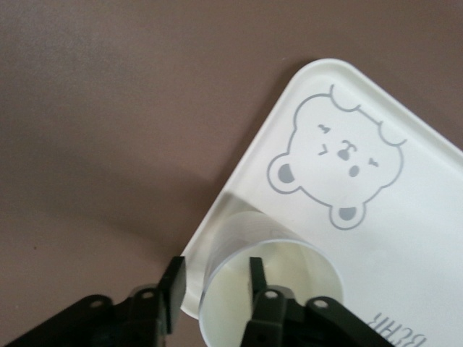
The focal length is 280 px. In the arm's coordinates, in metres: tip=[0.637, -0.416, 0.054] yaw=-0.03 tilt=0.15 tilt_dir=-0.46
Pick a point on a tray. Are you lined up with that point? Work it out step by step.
Tray: pixel (404, 238)
Spot straight below the gripper: (211, 251)
Gap right in the picture: about 0.165 m
Gap up in the picture: about -0.005 m (measured parallel to the ground, though from here the point appears above the landing spot)
Picture right, in the arm's axes = (cos(yaw), sin(yaw)) = (cos(-0.03), sin(-0.03)) = (1.000, -0.030)
Picture up, in the arm's axes = (-sin(yaw), cos(yaw)) = (0.030, 1.000)
Move = gap right * picture right + gap up * picture up = 0.165 * (1.000, -0.030) + (-0.005) * (0.030, 1.000) = (0.165, -0.010) m
Goal = tip + move = (0.637, -0.416) + (0.165, -0.010) = (0.802, -0.426) m
Distance to move = sqrt(0.165^2 + (-0.010)^2) = 0.165 m
Lined up (within 0.02 m)? 0.165 >= 0.02, so no
